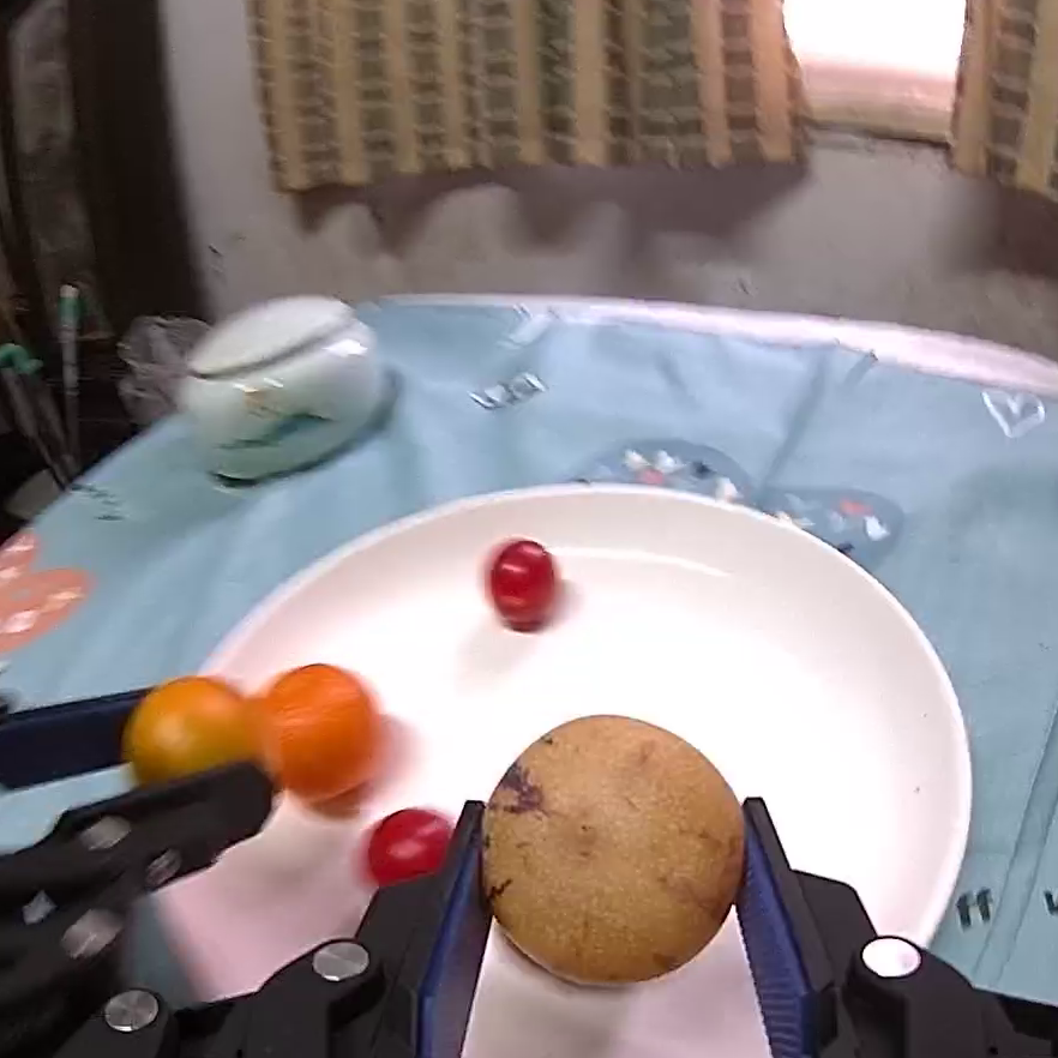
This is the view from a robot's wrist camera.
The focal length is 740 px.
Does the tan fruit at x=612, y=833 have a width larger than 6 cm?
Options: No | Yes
No
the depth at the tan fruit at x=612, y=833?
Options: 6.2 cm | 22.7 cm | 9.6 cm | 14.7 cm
9.6 cm
